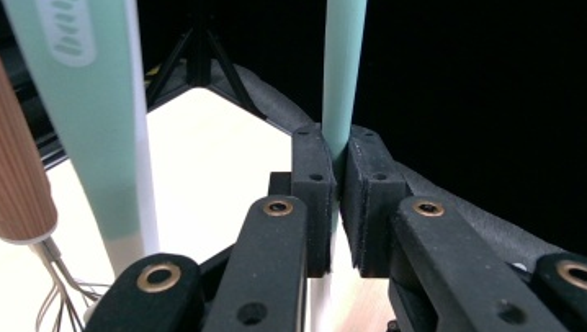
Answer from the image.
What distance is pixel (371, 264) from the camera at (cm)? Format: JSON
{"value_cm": 8.7}

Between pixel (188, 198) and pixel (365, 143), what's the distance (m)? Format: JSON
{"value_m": 0.436}

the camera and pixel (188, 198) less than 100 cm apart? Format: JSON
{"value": true}

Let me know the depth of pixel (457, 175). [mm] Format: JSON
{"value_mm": 997}

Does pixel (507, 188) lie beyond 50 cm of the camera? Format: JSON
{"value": true}

